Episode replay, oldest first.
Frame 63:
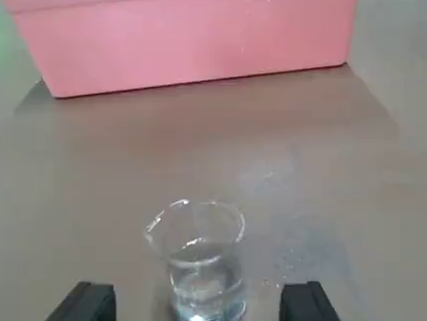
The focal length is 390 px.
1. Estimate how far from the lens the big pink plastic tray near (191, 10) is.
0.345 m
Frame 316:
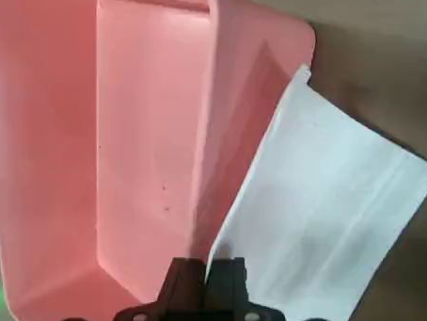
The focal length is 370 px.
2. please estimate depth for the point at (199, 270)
0.141 m
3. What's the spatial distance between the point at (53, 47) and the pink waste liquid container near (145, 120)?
0.097 m
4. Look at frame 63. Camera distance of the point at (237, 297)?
0.174 m
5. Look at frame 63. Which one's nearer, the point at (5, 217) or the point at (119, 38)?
the point at (5, 217)
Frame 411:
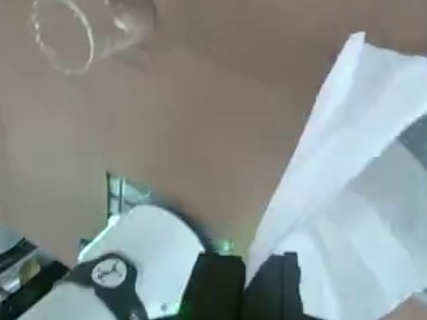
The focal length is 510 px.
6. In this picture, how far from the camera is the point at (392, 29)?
0.399 m
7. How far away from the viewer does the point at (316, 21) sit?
0.436 m
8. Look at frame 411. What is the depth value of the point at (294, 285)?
0.131 m
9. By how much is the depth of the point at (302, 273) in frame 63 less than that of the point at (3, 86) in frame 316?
0.108 m
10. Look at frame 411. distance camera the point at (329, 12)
0.424 m
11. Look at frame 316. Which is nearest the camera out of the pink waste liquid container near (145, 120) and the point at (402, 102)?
the point at (402, 102)
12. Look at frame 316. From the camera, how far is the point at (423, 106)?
0.179 m
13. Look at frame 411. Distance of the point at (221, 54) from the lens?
0.513 m
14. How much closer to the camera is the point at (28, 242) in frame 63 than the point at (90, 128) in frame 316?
0.136 m
